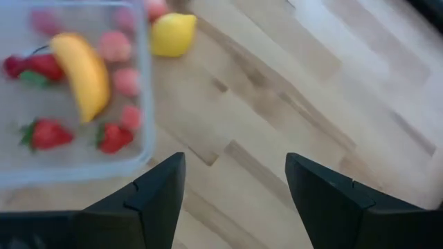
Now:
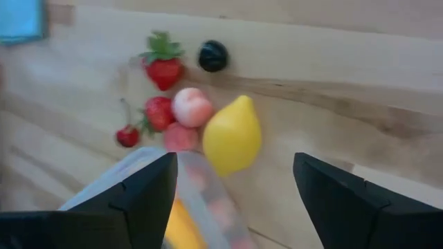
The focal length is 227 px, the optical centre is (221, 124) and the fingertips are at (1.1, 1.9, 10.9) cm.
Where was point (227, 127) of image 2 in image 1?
[177, 23]
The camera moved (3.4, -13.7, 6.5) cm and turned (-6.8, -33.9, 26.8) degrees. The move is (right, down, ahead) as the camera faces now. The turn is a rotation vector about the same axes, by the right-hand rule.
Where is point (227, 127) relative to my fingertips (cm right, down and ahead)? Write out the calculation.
In image 1: (177, 23)
Lens distortion: small
With the camera's turn undone = (177, 23) rotated by (6.8, 33.9, -26.8) degrees = (261, -10)
Parallax in y = -10 - 127 = -137 px
Pixels from centre = -10 - 124 = -134 px
Depth = (focal length * move down - pixels from centre * move ahead) / parallax = (227 * (-13.7) - (-134) * 6.5) / (-137) = (-3109.9 - (-871)) / (-137) = -2238.9 / (-137) = 16.3 cm
Right of the camera = (x - centre x) * depth / focal length = (227 - 221) * 16.3 / 227 = 0.4 cm
Down from the camera = (y - centre y) * depth / focal length = (127 - 124) * 16.3 / 227 = 0.2 cm
From the fingertips = (right, down, depth) - fingertips = (0.4, 0.2, 16.3) - (1.1, 1.9, 10.9) = (-0.7, -1.7, 5.4) cm
Is that point where the fingertips would close? no
